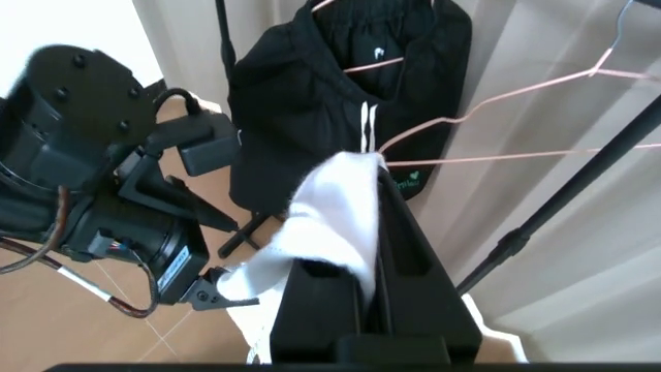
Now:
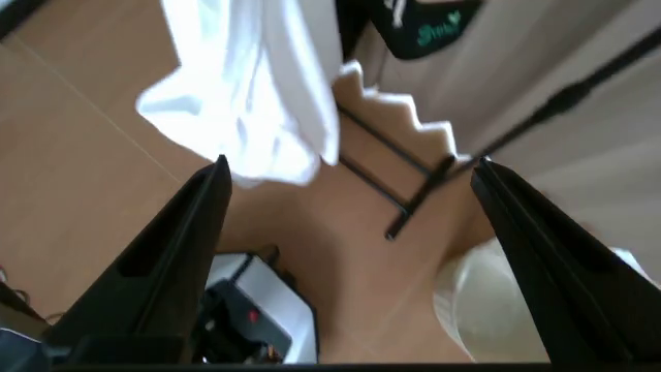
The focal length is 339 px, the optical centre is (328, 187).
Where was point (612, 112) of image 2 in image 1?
[560, 257]
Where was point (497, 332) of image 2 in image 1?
out of view
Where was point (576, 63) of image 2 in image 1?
[519, 215]
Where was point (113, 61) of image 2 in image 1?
hidden
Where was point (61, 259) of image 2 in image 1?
out of view
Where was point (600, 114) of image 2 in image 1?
[550, 258]
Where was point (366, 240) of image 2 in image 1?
out of view
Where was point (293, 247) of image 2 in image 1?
out of view
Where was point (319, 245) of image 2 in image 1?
out of view
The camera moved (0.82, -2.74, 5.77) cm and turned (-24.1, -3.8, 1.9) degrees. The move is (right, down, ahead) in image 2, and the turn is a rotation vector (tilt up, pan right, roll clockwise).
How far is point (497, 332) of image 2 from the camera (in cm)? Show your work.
In image 1: out of view, so can't triangulate
Depth by eye: about 117.2 cm
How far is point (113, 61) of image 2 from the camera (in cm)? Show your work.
In image 1: hidden, so can't triangulate
Depth by eye: about 140.1 cm
